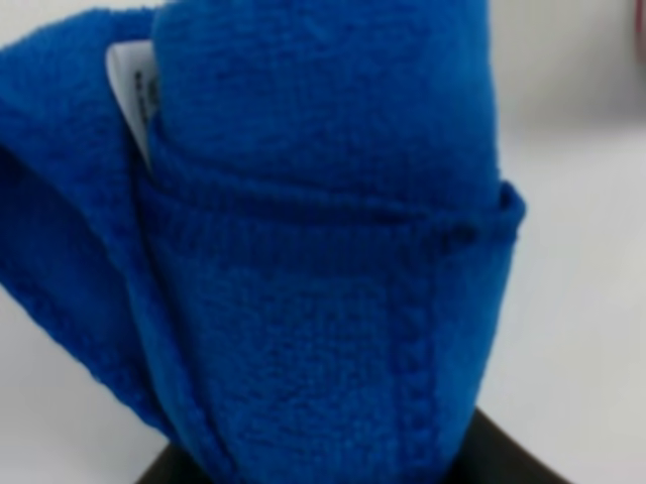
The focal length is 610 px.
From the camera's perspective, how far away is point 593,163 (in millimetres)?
249

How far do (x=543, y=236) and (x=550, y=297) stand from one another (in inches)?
1.07

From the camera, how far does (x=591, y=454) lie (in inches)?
10.74

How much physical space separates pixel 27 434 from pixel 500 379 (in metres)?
0.23

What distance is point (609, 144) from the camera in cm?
24.6

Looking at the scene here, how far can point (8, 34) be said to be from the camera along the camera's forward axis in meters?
0.27

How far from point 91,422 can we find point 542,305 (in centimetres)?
22.0

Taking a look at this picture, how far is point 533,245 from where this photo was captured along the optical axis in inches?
10.19

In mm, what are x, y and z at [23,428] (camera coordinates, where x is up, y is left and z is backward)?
(-91, 152, -308)

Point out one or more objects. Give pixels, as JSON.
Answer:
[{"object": "blue cloth", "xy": [323, 262]}]

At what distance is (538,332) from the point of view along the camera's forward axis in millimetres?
266

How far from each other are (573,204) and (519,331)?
0.193ft

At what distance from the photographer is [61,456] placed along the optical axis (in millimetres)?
308

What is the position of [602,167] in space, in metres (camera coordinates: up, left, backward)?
(0.031, -0.110, -0.249)

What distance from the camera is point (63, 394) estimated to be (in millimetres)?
302
